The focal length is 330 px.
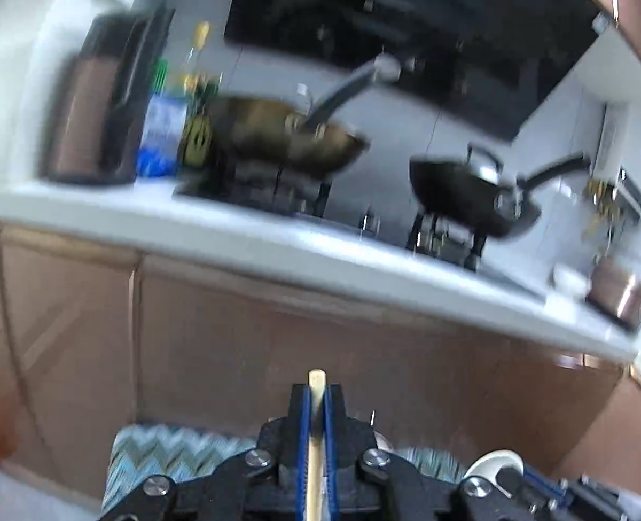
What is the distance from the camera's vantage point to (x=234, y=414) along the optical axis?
443 millimetres

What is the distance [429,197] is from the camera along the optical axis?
653 millimetres

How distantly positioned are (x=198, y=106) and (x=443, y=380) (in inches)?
31.73

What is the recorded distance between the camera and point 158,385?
41.1cm

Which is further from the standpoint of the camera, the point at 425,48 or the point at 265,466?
the point at 425,48

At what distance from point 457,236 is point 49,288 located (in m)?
0.827

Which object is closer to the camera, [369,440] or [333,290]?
[369,440]

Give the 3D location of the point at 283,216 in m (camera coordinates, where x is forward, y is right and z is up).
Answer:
(0.471, -0.053, 0.064)

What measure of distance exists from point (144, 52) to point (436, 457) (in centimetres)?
79.1

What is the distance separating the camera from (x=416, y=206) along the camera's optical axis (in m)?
0.986

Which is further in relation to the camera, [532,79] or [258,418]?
[532,79]

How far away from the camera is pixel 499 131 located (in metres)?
0.861

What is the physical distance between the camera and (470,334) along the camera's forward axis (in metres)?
0.446

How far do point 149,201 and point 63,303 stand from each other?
0.630 feet

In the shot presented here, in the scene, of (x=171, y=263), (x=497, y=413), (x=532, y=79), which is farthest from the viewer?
(x=532, y=79)

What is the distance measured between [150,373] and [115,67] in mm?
429

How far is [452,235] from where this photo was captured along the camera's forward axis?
75.6 cm

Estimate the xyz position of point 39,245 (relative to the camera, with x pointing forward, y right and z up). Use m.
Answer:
(0.319, -0.373, 0.037)

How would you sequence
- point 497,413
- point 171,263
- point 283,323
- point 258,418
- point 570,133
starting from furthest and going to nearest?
1. point 570,133
2. point 497,413
3. point 258,418
4. point 283,323
5. point 171,263

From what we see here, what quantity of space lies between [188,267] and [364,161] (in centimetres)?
69.3

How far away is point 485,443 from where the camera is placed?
1.856ft

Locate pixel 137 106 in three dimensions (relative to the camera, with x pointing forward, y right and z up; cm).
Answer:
(33.3, -22.4, 20.2)

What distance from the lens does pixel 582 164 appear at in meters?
0.342
